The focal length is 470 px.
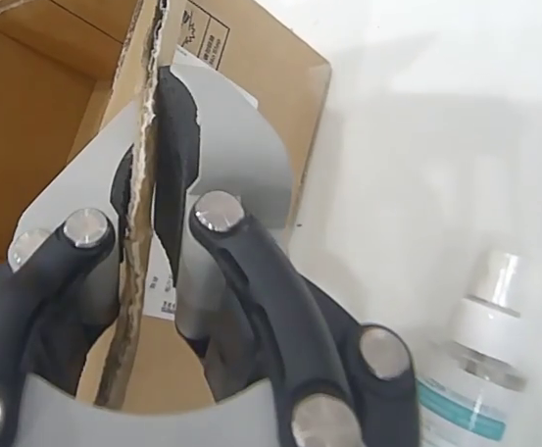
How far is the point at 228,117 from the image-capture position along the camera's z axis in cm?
10.3

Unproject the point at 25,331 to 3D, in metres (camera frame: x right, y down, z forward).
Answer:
(-0.037, 0.017, 0.070)

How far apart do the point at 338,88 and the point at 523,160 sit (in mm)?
117

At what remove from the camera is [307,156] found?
0.325m

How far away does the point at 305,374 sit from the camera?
0.072m

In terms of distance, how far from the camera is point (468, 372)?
0.225 metres

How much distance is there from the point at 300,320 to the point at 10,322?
0.142ft

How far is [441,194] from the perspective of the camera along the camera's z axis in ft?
0.905

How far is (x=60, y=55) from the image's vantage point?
38.9cm

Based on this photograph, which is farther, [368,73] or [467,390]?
[368,73]

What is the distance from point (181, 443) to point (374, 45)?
0.970 feet

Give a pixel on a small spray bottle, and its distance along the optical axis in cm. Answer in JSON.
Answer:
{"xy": [466, 390], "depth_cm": 22.3}

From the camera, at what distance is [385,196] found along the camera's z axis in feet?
0.958

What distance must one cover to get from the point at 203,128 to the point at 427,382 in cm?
17.7

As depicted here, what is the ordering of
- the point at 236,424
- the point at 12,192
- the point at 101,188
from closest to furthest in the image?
the point at 236,424, the point at 101,188, the point at 12,192

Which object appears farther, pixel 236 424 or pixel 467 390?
pixel 467 390

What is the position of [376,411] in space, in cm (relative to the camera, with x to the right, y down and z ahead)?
(1.4, 2.5, 7.6)

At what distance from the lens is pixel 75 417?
0.064 m
